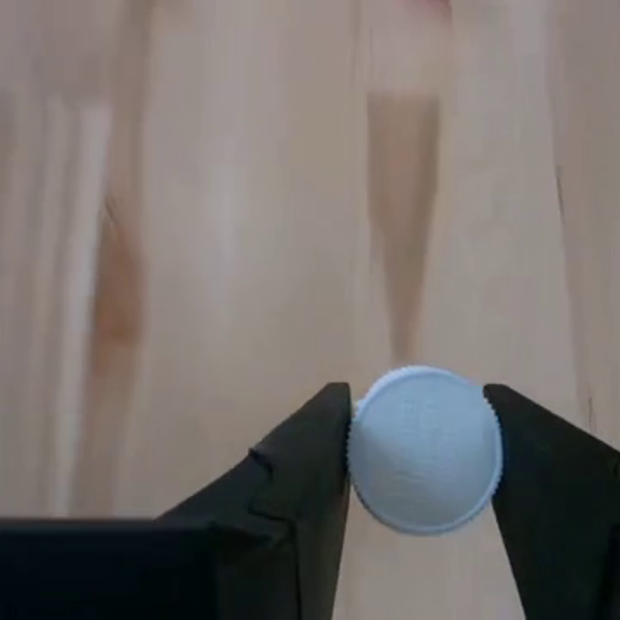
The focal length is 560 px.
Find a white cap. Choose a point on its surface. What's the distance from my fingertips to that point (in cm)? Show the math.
Where the fingertips would meet: at (427, 412), depth ≈ 11.0 cm
White cap: at (424, 431), depth ≈ 9.0 cm
Forward = object depth − fingertip depth = 9.0 − 11.0 = -2.0 cm
Right of the fingertips ≈ -0.2 cm
Down from the fingertips ≈ 0.0 cm
Distance = √(forward² + right² + down²) = √((-2.0)² + (-0.2)² + 0.0²) = 2.0 cm
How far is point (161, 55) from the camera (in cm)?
20.4
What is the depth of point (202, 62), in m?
0.21
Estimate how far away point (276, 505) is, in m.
0.06
